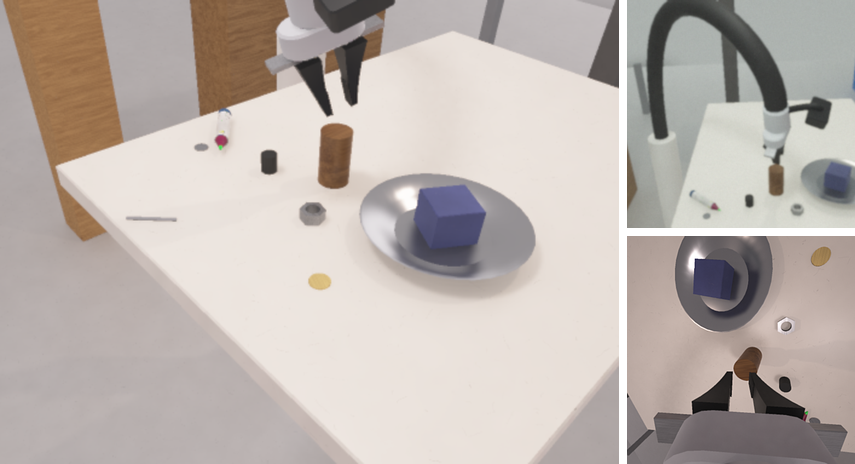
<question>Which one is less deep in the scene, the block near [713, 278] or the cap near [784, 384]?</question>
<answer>The block</answer>
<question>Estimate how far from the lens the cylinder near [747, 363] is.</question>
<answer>Approx. 18.5 centimetres</answer>
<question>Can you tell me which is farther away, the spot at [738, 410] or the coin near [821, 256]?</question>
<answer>The spot at [738, 410]</answer>
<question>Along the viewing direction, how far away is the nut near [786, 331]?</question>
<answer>Approx. 21.0 centimetres</answer>
